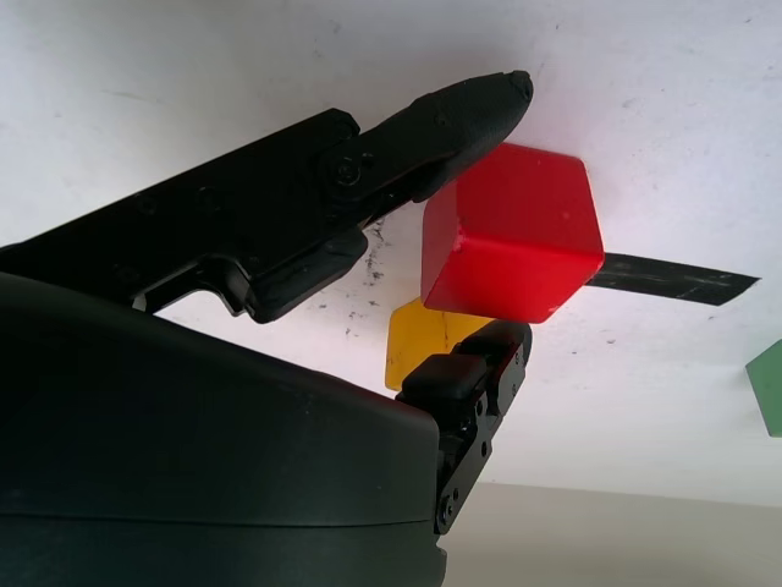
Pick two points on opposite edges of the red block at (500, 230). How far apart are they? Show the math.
True size ≈ 6.4 cm
Edge pixels: (425, 220), (601, 244)
Size in the image = √((601 - 425)² + (244 - 220)²) = 178 px
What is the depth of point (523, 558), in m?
1.061
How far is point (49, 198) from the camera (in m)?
0.214
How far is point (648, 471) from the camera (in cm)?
64.4
